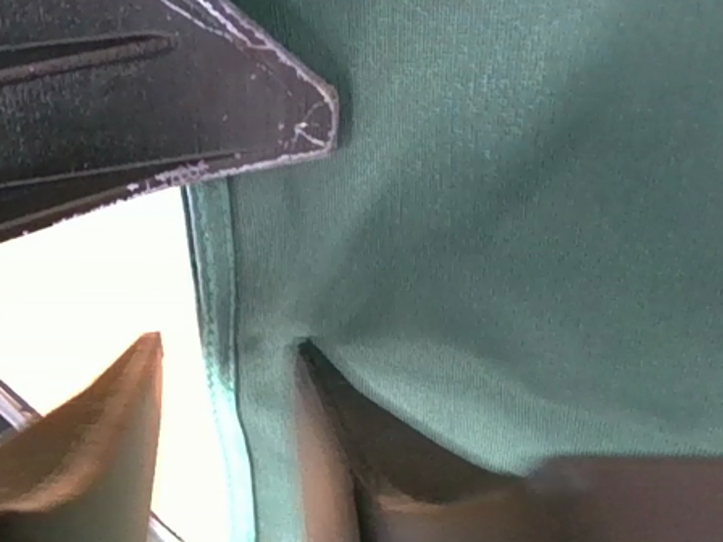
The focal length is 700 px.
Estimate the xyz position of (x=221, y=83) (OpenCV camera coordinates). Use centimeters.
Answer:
(-2.3, -3.1, 11.4)

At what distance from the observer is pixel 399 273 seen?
146 mm

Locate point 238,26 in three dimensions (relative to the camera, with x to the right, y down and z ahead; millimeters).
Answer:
(-20, -40, 111)

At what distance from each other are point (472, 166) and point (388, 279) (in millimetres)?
31

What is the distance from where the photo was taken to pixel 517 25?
0.116 meters

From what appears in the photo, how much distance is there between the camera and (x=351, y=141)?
0.137 metres

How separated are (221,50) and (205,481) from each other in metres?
0.151

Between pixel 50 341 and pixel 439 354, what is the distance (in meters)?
0.141

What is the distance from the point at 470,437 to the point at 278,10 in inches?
3.90

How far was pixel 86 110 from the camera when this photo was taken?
0.105 metres

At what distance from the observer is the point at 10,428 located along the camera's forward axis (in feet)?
0.903

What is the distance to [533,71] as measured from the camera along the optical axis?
118 mm

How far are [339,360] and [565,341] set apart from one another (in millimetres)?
51

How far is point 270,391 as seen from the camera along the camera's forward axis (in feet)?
0.597

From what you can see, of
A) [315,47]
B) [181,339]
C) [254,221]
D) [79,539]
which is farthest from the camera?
[181,339]

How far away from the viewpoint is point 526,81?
4.67 inches

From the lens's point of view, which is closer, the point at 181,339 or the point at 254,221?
the point at 254,221

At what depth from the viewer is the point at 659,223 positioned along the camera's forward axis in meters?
0.121

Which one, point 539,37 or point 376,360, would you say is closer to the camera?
point 539,37

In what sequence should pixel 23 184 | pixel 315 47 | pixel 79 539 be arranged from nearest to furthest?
pixel 79 539 < pixel 23 184 < pixel 315 47

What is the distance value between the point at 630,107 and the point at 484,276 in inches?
1.52

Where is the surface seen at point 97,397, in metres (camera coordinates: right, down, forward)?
(-0.039, 0.019, 0.099)

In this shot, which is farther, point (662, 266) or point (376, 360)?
point (376, 360)
